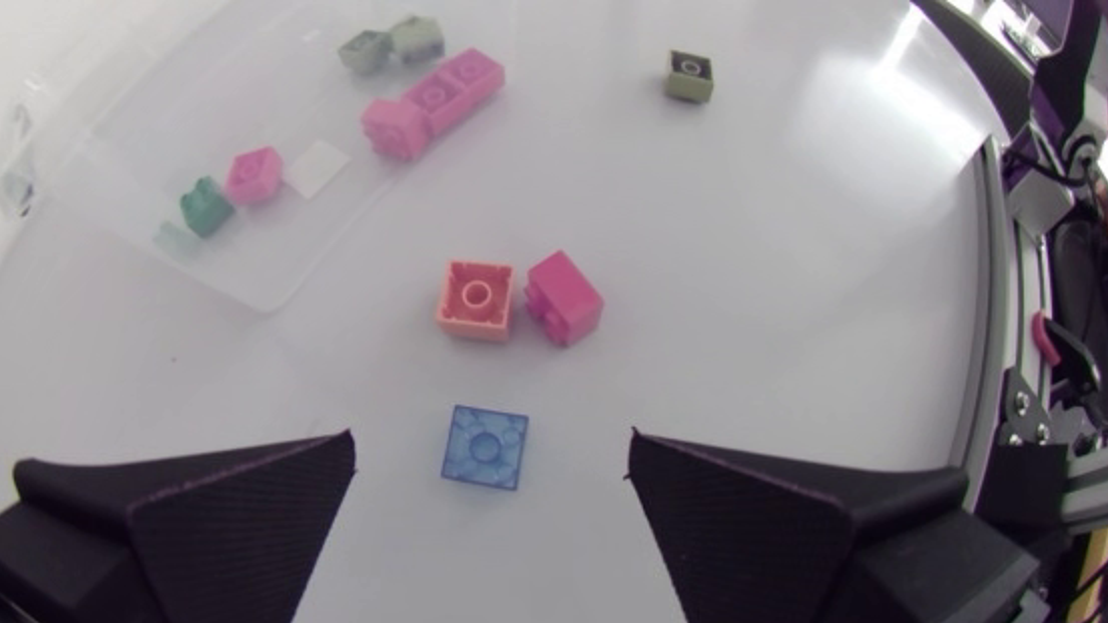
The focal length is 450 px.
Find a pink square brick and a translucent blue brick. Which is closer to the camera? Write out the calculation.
Pink square brick: pixel (475, 303), depth ≈ 21.3 cm
Translucent blue brick: pixel (489, 431), depth ≈ 18.7 cm
Compare the depths: 18.7 < 21.3
Answer: translucent blue brick
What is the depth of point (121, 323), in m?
0.260
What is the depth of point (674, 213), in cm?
23.4
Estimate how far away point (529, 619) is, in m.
0.171
